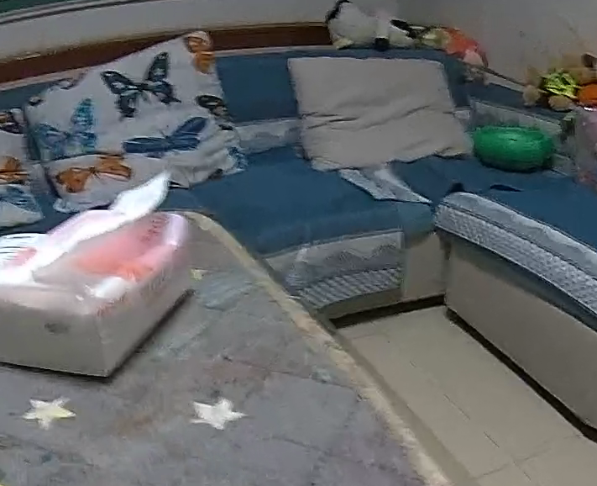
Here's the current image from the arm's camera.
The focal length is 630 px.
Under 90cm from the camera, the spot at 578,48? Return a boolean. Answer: False
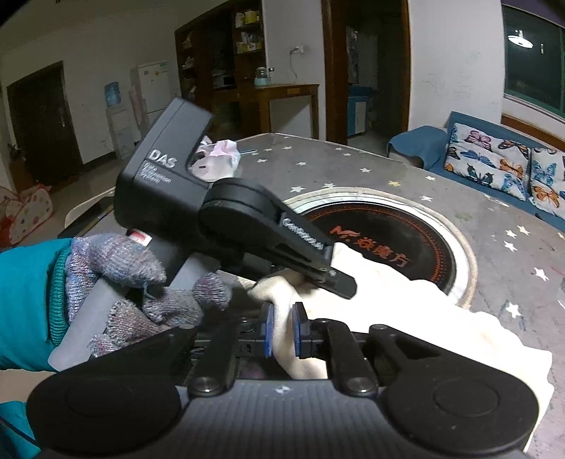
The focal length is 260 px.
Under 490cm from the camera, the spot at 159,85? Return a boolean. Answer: True
